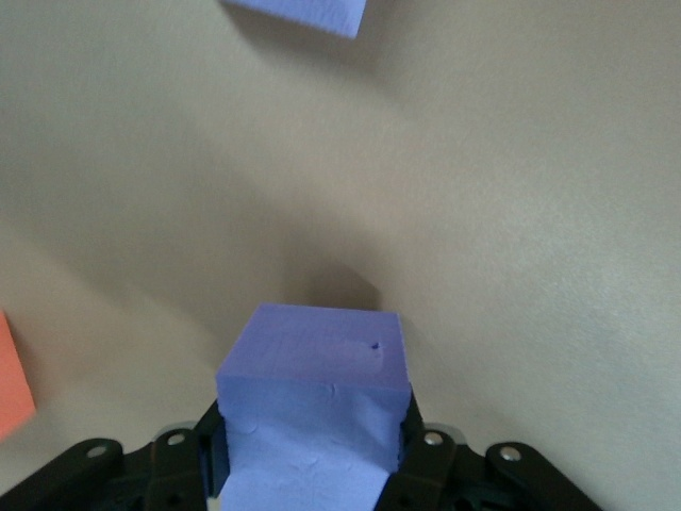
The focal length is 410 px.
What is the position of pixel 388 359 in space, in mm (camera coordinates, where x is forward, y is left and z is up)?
(133, -15, -32)

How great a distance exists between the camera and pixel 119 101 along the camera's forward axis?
0.576 ft

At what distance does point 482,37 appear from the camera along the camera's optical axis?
0.514 feet

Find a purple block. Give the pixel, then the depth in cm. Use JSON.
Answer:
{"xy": [314, 405], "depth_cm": 12.0}

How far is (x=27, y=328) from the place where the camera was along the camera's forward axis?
0.689 ft

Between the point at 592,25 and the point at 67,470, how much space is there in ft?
0.71

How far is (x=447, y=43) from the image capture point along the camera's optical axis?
0.16 m

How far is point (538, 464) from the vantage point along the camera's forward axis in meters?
0.10

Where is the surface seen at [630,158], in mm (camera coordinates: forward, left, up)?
(163, -114, 41)

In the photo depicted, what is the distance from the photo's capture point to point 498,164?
16.9cm

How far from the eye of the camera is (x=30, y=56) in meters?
0.17

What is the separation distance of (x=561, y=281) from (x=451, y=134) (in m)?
0.08

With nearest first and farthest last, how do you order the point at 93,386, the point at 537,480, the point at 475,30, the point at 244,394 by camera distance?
1. the point at 537,480
2. the point at 244,394
3. the point at 475,30
4. the point at 93,386

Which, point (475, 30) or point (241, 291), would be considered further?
point (241, 291)

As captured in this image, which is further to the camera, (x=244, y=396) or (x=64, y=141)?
(x=64, y=141)

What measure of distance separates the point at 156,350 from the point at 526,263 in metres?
0.18

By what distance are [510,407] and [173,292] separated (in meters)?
0.17

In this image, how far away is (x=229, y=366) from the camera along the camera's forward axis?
12.2 cm
